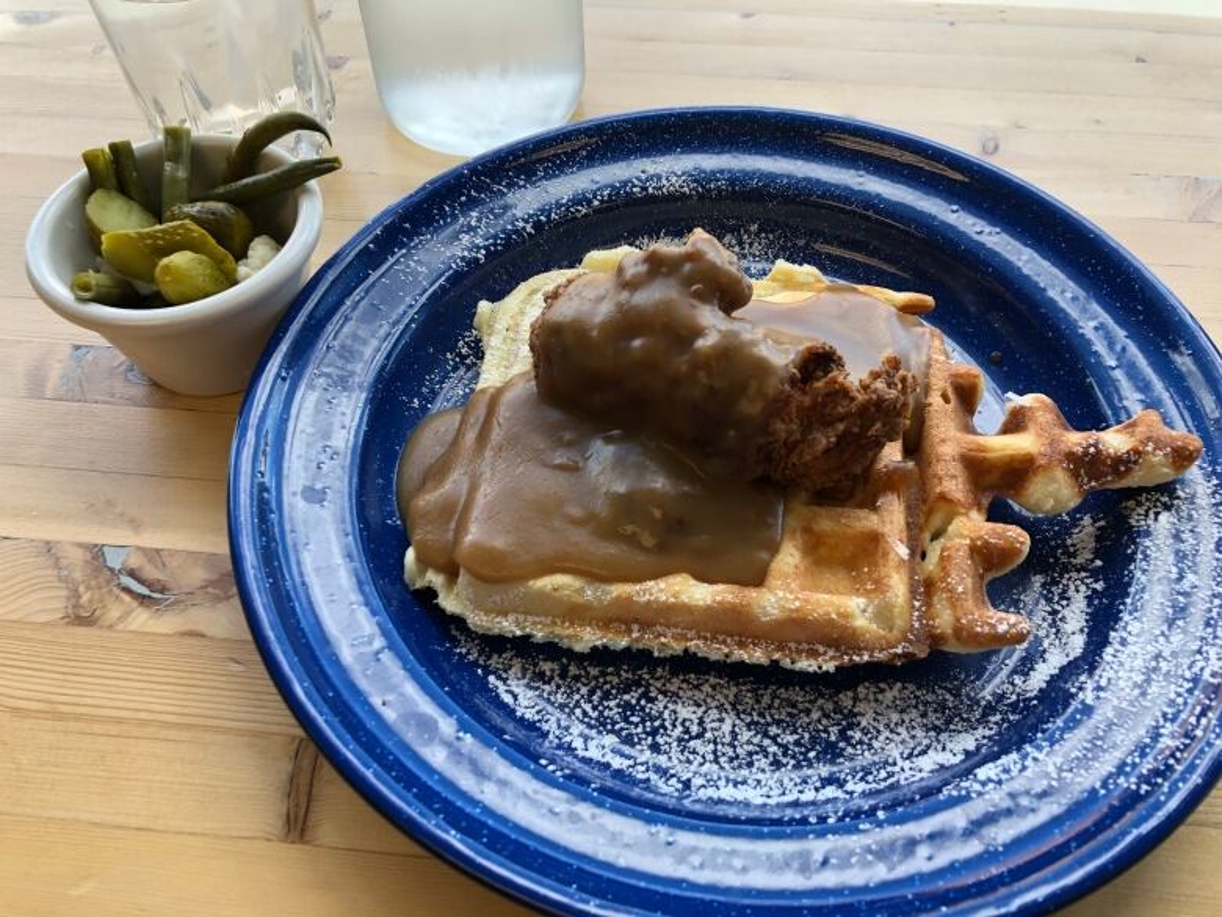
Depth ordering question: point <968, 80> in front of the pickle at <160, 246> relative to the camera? no
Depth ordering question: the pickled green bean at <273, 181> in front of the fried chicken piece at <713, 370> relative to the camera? no
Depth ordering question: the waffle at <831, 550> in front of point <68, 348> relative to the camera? yes
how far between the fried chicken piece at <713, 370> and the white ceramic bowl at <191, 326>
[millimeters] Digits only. 144
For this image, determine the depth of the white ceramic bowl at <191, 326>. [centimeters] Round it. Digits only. 40
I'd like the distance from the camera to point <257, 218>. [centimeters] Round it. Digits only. 44
